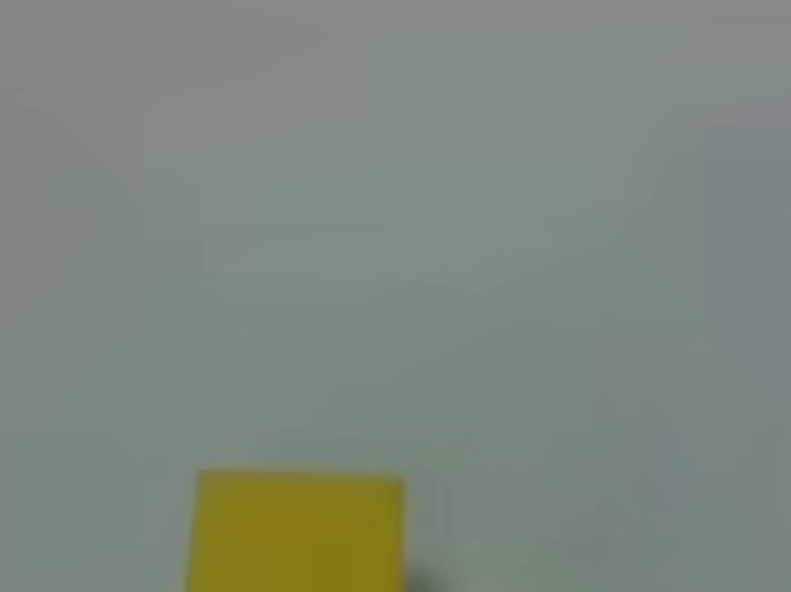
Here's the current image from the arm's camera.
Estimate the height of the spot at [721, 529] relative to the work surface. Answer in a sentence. It's 0.000 m up.
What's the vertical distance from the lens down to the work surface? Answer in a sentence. It's 0.341 m up.
